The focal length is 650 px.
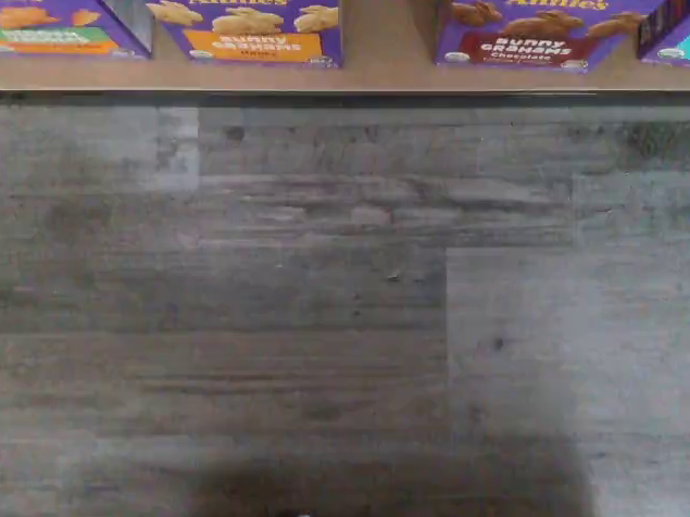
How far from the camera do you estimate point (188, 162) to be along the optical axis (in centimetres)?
66.3

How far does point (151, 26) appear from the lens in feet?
1.937

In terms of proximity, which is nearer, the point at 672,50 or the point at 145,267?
the point at 672,50

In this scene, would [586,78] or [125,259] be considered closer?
[586,78]

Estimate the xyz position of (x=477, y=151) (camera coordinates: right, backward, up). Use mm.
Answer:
(133, -657, 107)

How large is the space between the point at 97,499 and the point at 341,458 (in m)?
0.243

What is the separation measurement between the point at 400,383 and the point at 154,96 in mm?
379

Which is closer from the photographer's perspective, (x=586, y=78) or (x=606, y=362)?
(x=586, y=78)

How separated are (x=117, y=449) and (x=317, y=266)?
0.266 metres

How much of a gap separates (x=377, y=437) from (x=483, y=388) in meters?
0.115

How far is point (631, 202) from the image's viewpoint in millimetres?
651

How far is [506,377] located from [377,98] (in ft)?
1.007

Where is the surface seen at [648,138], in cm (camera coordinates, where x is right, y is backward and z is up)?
(30.1, -65.4, 11.9)

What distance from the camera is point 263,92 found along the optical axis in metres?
0.601

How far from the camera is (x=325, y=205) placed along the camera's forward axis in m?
0.657

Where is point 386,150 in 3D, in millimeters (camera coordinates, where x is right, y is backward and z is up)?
(42, -659, 109)

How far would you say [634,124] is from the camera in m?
0.655

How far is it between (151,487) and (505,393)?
361 mm

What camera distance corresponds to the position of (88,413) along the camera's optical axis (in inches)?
25.68

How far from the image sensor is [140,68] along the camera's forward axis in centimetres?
59.6

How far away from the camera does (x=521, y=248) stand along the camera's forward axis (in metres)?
0.650
